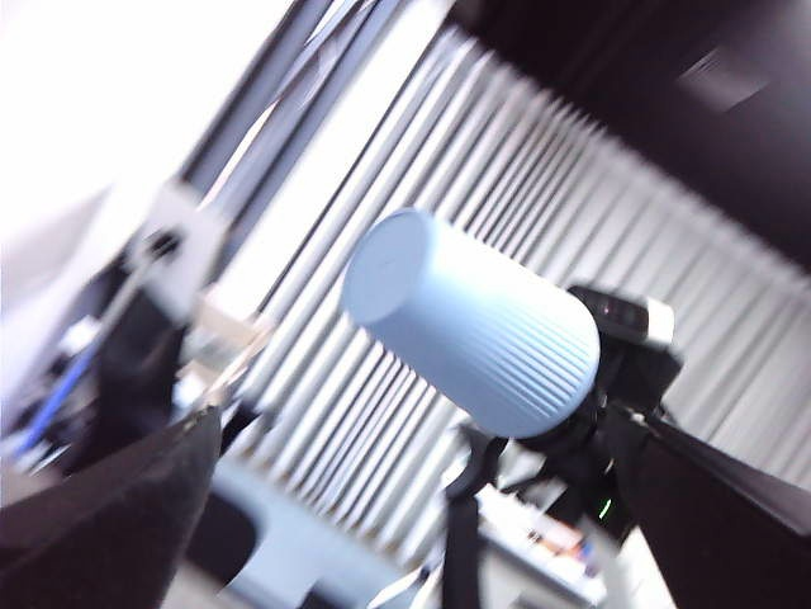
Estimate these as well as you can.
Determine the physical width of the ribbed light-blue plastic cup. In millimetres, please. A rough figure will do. roughly 89 mm
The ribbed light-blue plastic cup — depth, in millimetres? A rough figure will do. roughly 321 mm
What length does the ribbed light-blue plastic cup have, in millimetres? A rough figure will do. roughly 161 mm
